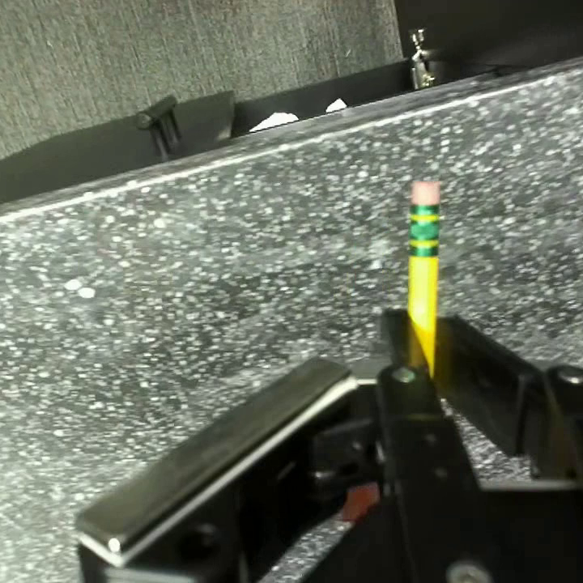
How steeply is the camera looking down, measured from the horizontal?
64°.
